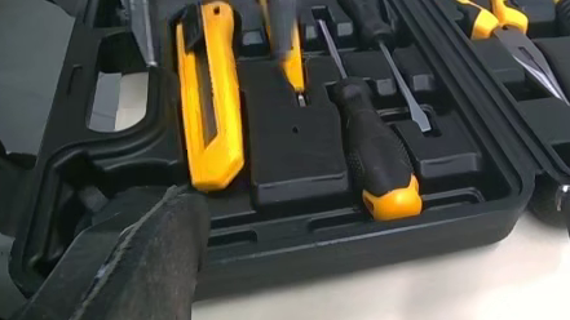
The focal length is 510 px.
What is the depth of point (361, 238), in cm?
18.1
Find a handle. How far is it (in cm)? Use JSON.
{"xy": [376, 156], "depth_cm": 20.1}
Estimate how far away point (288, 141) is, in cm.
21.6
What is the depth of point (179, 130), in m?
0.220
